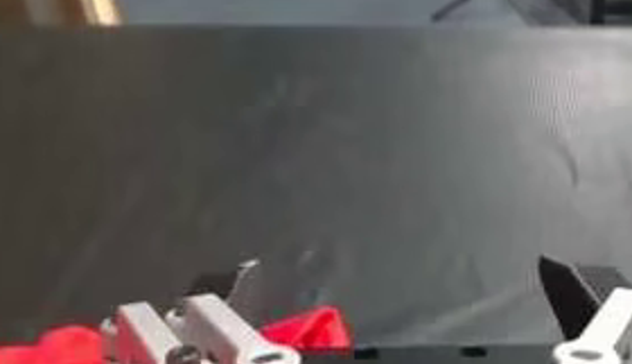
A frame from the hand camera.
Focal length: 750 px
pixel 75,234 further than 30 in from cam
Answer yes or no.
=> no
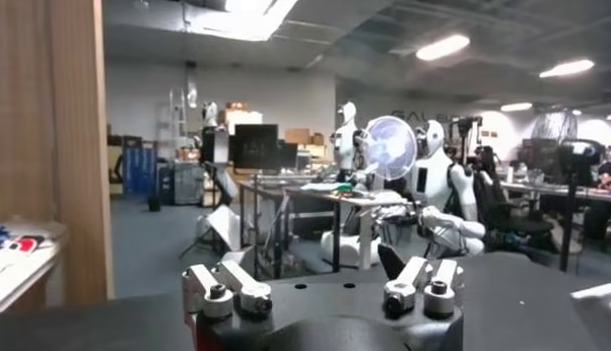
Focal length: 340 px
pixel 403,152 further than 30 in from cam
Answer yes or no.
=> yes
